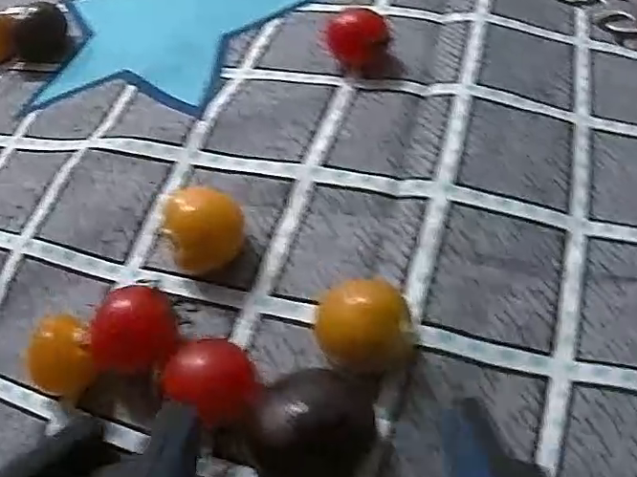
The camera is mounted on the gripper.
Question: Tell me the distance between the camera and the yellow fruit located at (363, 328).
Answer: approximately 12.3 centimetres

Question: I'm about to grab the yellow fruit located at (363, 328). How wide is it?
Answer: approximately 2.1 centimetres

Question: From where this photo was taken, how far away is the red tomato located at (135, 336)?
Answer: approximately 13.0 centimetres

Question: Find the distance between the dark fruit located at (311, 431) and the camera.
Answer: approximately 11.1 centimetres

